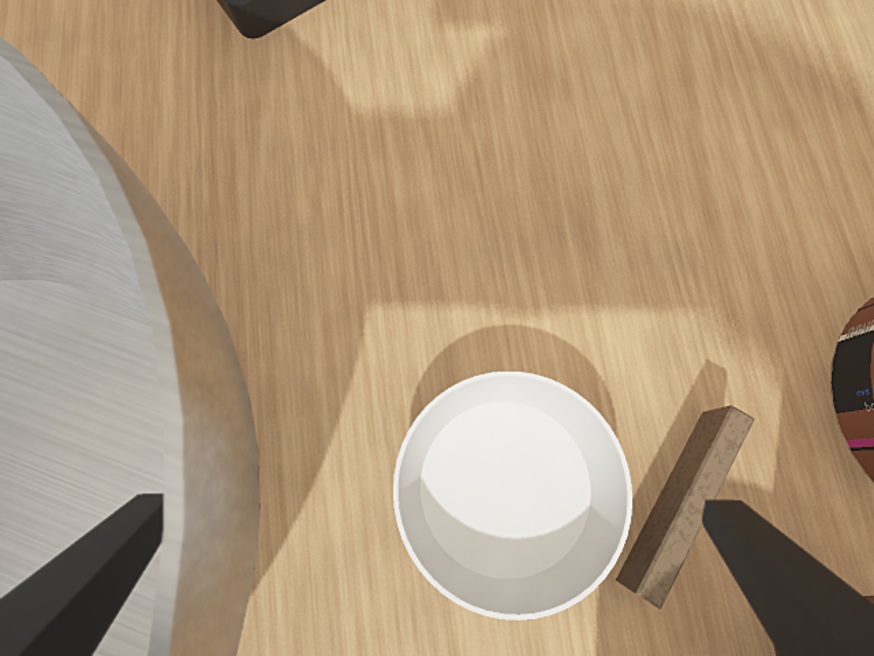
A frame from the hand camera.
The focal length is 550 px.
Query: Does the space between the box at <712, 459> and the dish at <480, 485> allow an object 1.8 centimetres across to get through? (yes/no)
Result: No.
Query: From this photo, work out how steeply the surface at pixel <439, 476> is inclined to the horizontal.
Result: 0 deg.
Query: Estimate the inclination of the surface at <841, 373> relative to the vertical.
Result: 0 deg.
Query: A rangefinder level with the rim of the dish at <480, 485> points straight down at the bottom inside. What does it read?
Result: 2.0 centimetres.
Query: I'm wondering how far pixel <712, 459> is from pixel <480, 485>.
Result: 7.0 centimetres.
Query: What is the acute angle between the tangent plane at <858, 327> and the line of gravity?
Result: 0 deg.
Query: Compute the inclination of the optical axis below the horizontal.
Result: 75 deg.
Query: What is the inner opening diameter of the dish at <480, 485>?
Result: 6.6 centimetres.
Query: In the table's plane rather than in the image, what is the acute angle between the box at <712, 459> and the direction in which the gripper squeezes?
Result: 58 deg.
